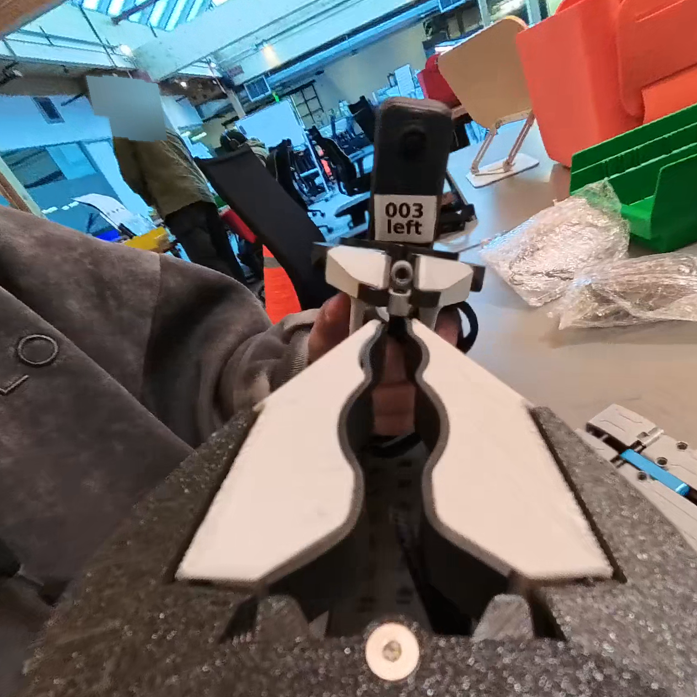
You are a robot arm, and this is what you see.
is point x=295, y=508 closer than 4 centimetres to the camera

No

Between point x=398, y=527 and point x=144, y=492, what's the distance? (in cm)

18.7 centimetres

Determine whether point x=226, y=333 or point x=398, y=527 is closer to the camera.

Point x=398, y=527

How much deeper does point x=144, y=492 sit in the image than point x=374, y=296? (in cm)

18.8 centimetres

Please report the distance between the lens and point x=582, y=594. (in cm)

5.6 centimetres

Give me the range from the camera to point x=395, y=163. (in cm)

26.8 centimetres

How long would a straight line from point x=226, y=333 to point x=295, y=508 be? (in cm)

38.5 centimetres

